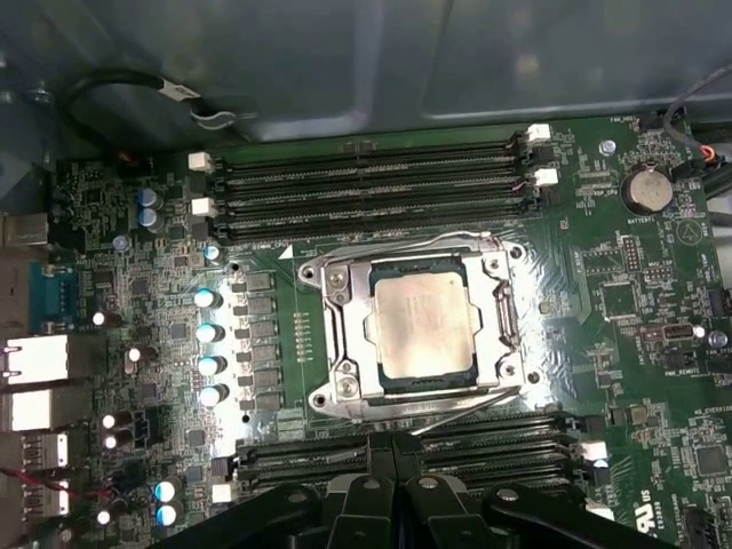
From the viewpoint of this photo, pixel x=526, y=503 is 4.1 in away.
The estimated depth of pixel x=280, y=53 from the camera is 6.1 in.
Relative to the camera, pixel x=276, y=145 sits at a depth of 8.3 in.
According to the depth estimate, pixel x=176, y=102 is 6.8 in from the camera.
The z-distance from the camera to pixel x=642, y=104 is 8.3 in.
